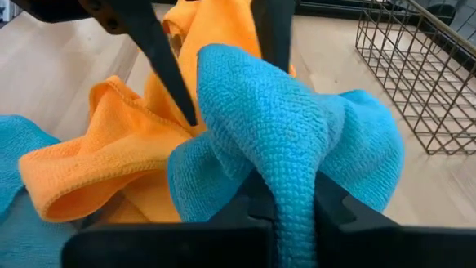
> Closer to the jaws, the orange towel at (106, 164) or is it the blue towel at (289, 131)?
closer: the blue towel
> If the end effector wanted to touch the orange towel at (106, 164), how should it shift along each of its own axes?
left 0.104 m; down 0.023 m; forward 0.043 m
